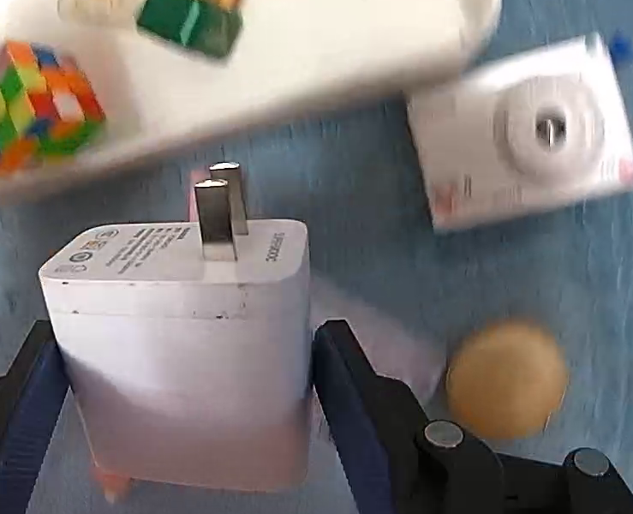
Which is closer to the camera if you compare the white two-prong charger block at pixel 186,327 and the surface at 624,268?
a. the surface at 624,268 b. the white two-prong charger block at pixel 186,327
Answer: b
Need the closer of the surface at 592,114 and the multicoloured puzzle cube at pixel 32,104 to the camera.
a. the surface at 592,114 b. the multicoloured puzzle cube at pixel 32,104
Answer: a
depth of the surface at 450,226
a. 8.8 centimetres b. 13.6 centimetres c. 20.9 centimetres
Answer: c
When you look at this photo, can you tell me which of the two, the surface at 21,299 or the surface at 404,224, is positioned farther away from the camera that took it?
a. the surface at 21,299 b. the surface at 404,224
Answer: a
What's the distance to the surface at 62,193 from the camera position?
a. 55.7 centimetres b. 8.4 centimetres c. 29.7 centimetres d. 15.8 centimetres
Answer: c
